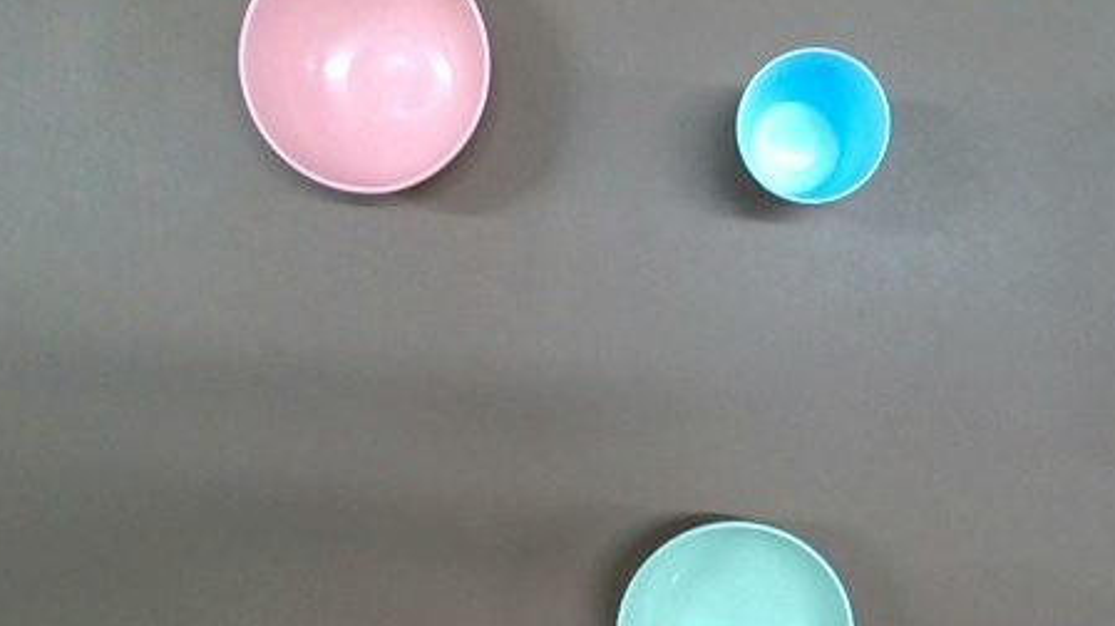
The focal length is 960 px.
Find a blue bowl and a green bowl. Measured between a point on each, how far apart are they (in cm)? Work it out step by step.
Blue bowl: pixel (813, 113), depth: about 54.8 cm
Green bowl: pixel (736, 622), depth: about 59.5 cm
Gap in the image plane: about 30.3 cm
Depth gap = 59.5 - 54.8 = 4.7 cm
Straight-line distance = sqrt(gap in the image plane^2 + depth gap^2) = sqrt(30.3^2 + 4.7^2) = 30.7 cm
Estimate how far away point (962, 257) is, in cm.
56.3
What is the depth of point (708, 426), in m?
0.582
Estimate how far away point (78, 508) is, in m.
0.600
